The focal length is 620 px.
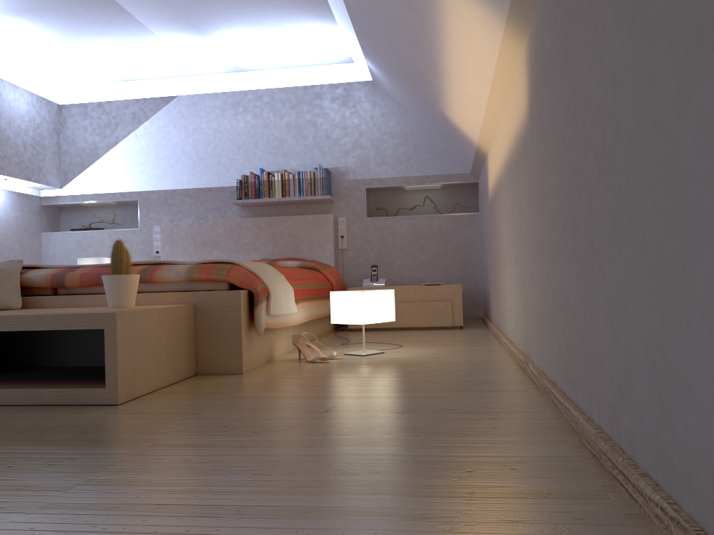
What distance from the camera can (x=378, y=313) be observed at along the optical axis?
3.16 meters

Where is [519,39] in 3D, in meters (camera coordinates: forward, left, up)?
(2.28, -0.60, 0.84)

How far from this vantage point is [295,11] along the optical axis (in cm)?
456

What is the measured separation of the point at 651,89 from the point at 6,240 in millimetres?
5893

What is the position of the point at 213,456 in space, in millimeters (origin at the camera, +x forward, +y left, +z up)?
(1388, 323, -425)

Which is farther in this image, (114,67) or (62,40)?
(114,67)

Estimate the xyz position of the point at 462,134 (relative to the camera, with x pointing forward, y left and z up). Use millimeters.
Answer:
(4452, -761, 956)

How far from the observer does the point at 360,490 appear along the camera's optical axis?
1.13m

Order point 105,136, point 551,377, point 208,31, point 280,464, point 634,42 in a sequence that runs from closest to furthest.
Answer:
point 634,42, point 280,464, point 551,377, point 208,31, point 105,136

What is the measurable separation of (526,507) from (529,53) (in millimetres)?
1657

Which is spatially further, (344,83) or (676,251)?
(344,83)

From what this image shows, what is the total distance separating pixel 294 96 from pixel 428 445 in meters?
4.82

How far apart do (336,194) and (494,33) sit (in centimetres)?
333

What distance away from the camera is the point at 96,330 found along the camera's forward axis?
104 inches

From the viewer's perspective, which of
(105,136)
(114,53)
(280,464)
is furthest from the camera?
(105,136)

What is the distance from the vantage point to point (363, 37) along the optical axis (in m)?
4.44

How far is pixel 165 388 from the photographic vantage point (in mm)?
2340

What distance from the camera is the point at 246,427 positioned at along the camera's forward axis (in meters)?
1.66

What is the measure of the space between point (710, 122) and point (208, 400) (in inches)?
67.9

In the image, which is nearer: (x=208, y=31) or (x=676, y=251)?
(x=676, y=251)

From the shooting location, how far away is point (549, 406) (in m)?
1.79

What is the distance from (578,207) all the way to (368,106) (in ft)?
14.4

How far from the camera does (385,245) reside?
5.60 metres
